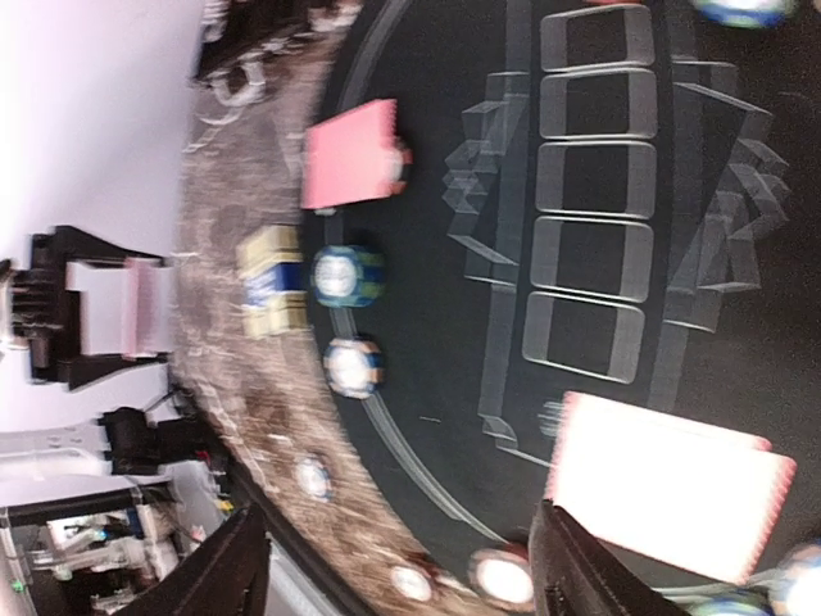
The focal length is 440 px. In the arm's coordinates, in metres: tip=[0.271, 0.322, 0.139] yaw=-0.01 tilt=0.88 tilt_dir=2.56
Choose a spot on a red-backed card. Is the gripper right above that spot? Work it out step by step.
Red-backed card: pixel (685, 493)
Spot straight below the gripper: (599, 419)
Gap right in the picture: about 0.045 m
Gap up in the picture: about -0.029 m
Picture right, in the arm's axes = (cos(yaw), sin(yaw)) = (cos(-0.01), sin(-0.01)) = (1.000, -0.010)
Picture up, in the arm's axes = (-sin(yaw), cos(yaw)) = (0.010, 1.000)
Move = gap right * picture right + gap up * picture up = 0.045 * (1.000, -0.010) + (-0.029) * (0.010, 1.000) = (0.045, -0.029) m
Goal = tip + move = (0.271, 0.322) + (0.045, -0.029) = (0.316, 0.293) m
Length of the move = sqrt(0.045^2 + (-0.029)^2) = 0.054 m
Lined up (within 0.02 m)? 0.054 >= 0.02, so no
